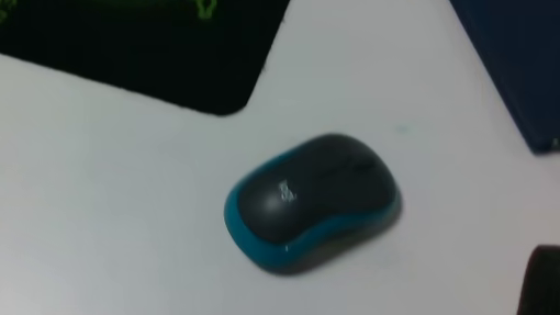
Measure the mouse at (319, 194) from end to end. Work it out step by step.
Actual size ≈ 9.4 cm
Edge pixels: (229, 233), (386, 166)
Apparent size = √((386 − 229)² + (233 − 166)²) = 171 px
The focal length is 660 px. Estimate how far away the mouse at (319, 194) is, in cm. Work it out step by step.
Distance from the camera = focal length × actual size / apparent size = 660 × 9.4 / 171 = 36.3 cm
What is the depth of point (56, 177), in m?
0.395
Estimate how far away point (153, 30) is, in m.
0.446
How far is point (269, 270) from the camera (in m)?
0.359
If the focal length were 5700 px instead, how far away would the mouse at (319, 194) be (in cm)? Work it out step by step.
Distance from the camera = focal length × actual size / apparent size = 5700 × 9.4 / 171 = 313.3 cm
